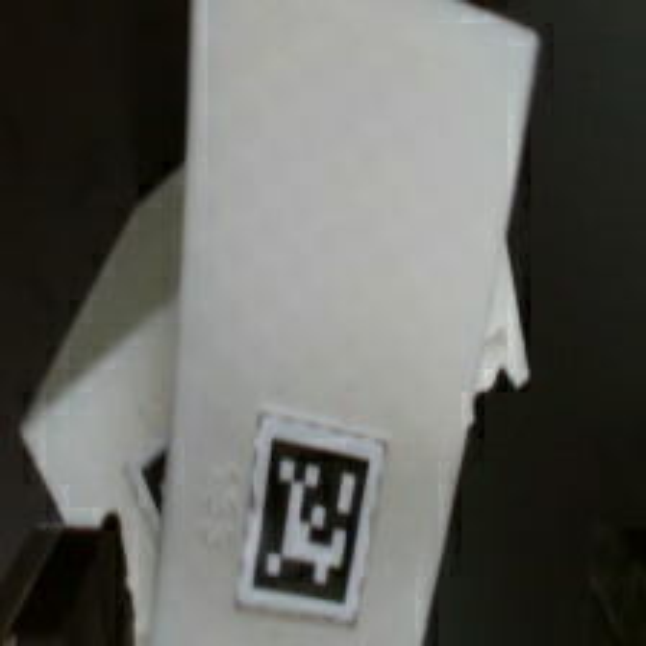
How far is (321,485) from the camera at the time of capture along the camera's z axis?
9.5cm

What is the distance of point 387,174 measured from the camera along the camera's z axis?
3.41 inches

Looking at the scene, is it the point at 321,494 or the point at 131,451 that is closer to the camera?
the point at 321,494

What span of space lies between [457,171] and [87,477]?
102mm

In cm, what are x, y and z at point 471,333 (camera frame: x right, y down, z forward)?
(3.0, 0.2, 9.4)

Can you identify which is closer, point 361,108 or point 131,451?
point 361,108

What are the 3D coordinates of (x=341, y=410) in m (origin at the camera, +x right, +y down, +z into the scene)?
(0.003, 0.011, 0.093)

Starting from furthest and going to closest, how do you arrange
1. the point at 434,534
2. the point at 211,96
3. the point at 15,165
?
the point at 15,165 → the point at 434,534 → the point at 211,96

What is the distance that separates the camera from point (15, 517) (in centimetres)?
24.8

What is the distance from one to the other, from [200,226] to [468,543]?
0.24 metres

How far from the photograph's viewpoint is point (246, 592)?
0.10 metres

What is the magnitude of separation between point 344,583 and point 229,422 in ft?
0.11

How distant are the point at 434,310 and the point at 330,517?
0.108 feet

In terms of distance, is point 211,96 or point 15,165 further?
point 15,165

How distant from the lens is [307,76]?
0.269 ft

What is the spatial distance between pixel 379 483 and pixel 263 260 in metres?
0.04

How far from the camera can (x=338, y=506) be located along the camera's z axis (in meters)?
0.10

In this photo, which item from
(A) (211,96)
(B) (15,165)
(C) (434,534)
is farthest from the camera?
(B) (15,165)

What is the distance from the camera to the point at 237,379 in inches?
3.51

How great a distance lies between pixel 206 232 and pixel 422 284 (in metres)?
0.04

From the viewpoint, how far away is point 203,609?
0.319 feet

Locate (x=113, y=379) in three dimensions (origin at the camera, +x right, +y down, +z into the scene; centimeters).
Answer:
(-5.5, 0.9, 11.8)

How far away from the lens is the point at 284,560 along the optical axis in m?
0.10
